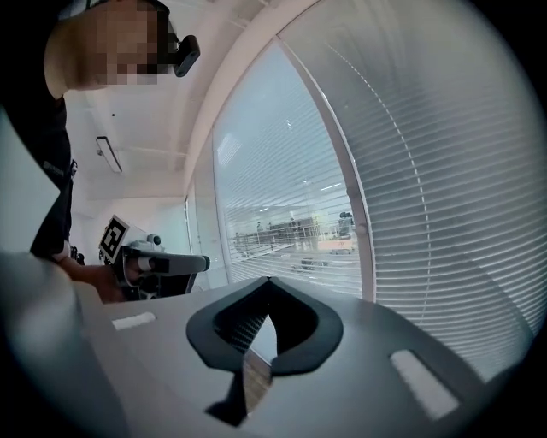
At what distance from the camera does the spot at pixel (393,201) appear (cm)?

About 25.1 cm.

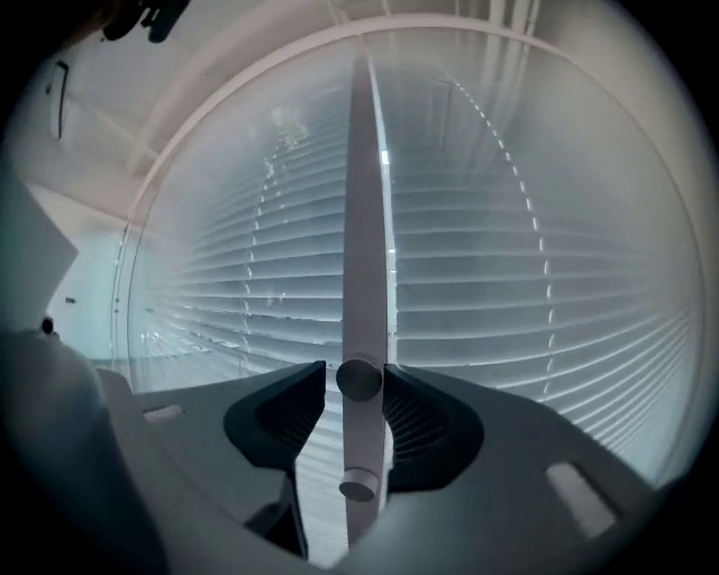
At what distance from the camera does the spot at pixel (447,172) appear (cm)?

About 14.5 cm.

